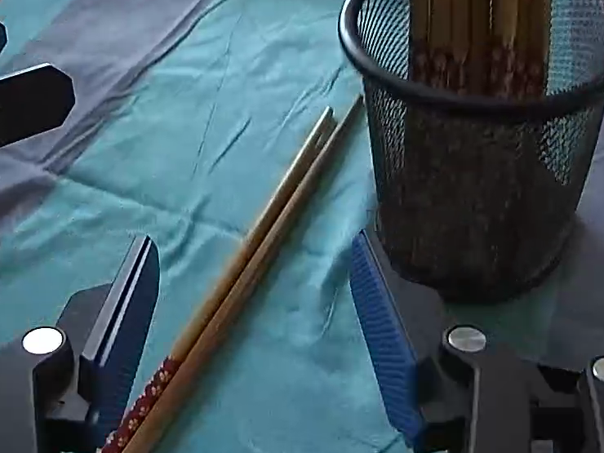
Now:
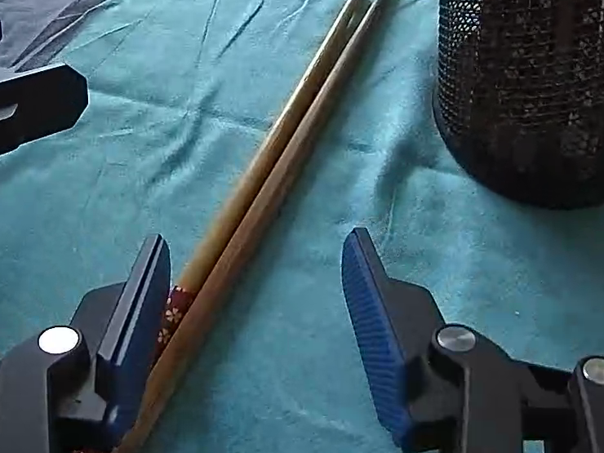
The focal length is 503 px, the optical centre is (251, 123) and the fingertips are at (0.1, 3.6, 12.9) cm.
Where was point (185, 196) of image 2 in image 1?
[179, 288]
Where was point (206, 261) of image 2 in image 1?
[191, 336]
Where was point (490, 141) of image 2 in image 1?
[411, 254]
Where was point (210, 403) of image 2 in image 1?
[189, 441]
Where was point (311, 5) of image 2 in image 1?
[288, 124]
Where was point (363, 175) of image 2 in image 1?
[315, 275]
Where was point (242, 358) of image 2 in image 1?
[214, 409]
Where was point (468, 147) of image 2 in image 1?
[395, 257]
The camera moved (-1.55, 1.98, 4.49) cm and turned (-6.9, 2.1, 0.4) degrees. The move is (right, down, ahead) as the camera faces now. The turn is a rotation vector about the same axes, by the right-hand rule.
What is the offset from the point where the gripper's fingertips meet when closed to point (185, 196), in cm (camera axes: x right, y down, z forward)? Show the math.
Match in image 1: (179, 288)
Lens distortion: too large to triangulate
Estimated depth: about 15.6 cm
Right of the camera = (x - centre x) * depth / focal length = (185 - 251) * 15.6 / 503 = -2.0 cm
Down from the camera = (y - centre y) * depth / focal length = (196 - 123) * 15.6 / 503 = 2.3 cm
From the fingertips = (right, down, depth) - fingertips = (-2.0, 2.3, 15.6) - (0.1, 3.6, 12.9) = (-2.1, -1.3, 2.7) cm
Between the fingers? no
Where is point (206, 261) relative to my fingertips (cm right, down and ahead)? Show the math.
Match in image 1: (191, 336)
Lens distortion: too large to triangulate
Estimated depth: about 13.1 cm
Right of the camera = (x - centre x) * depth / focal length = (206 - 251) * 13.1 / 503 = -1.2 cm
Down from the camera = (y - centre y) * depth / focal length = (261 - 123) * 13.1 / 503 = 3.6 cm
From the fingertips = (right, down, depth) - fingertips = (-1.2, 3.6, 13.1) - (0.1, 3.6, 12.9) = (-1.3, 0.0, 0.2) cm
Between the fingers? yes
